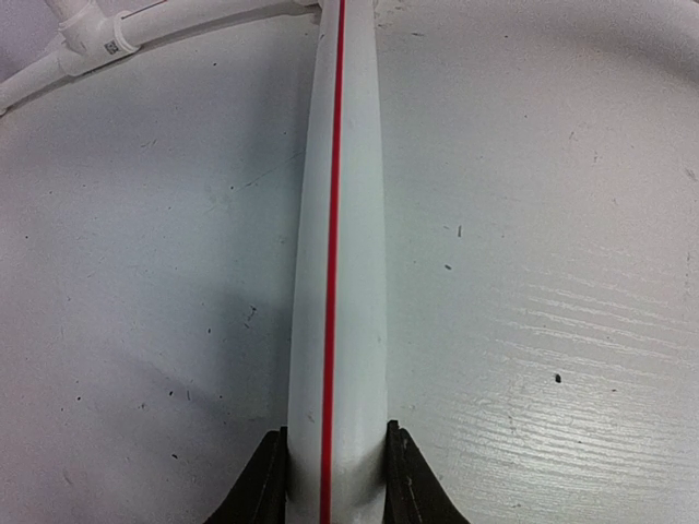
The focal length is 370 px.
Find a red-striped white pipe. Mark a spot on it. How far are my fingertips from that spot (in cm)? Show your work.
Where the fingertips would meet: pixel (341, 443), depth ≈ 9.4 cm
Red-striped white pipe: pixel (339, 417), depth ≈ 8.5 cm
Forward = object depth − fingertip depth = 8.5 − 9.4 = -0.9 cm
Right of the fingertips ≈ -0.1 cm
Down from the fingertips ≈ -1.2 cm
Straight-line distance = √(forward² + right² + down²) = √((-0.9)² + (-0.1)² + (-1.2)²) = 1.5 cm
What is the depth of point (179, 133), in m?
0.164
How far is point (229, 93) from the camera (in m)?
0.168
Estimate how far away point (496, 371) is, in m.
0.098
